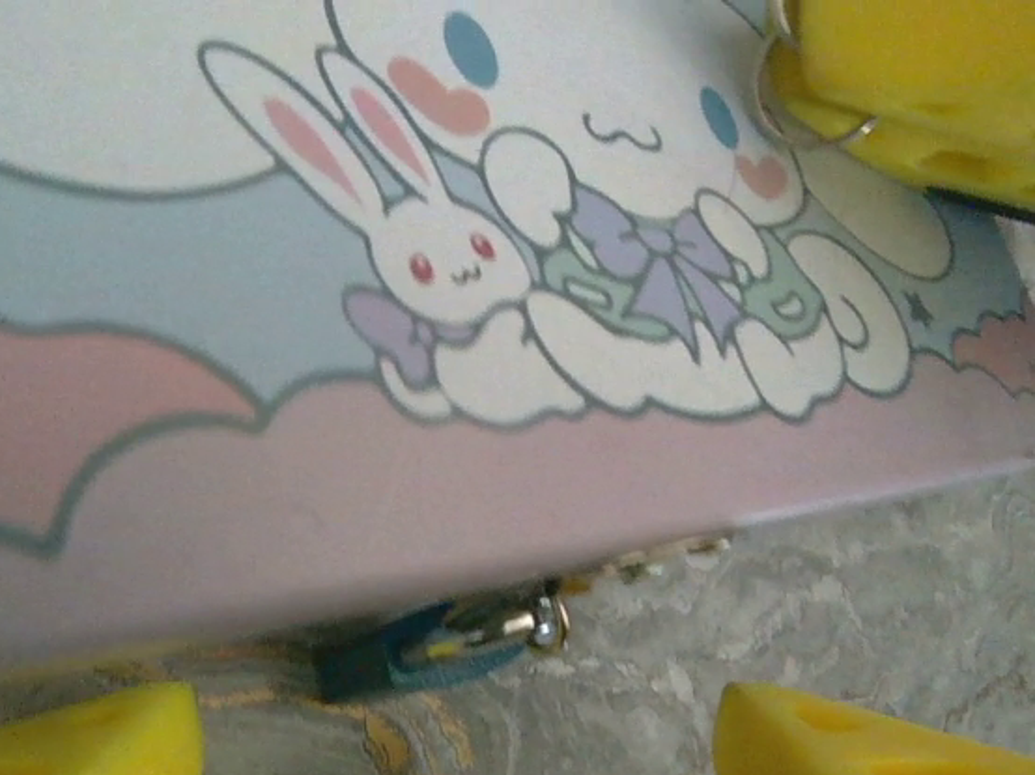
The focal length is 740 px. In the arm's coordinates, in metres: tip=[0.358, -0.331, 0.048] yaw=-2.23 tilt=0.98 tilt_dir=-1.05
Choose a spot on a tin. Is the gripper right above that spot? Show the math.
Tin: pixel (120, 374)
Spot straight below the gripper: (367, 735)
Gap right in the picture ≈ -0.047 m
Gap up in the picture ≈ 0.014 m
Picture right, in the arm's axes = (cos(yaw), sin(yaw)) = (cos(-2.23), sin(-2.23)) = (-0.612, -0.790)
Picture up, in the arm's axes = (-sin(yaw), cos(yaw)) = (0.790, -0.612)
Move = gap right * picture right + gap up * picture up = -0.047 * (-0.612, -0.790) + 0.014 * (0.790, -0.612) = (0.040, 0.029) m
New position = tip + move = (0.358, -0.331) + (0.040, 0.029) = (0.398, -0.302) m
Distance to move = sqrt(0.040^2 + 0.029^2) = 0.049 m
Lined up (within 0.02 m)? 0.049 >= 0.02, so no
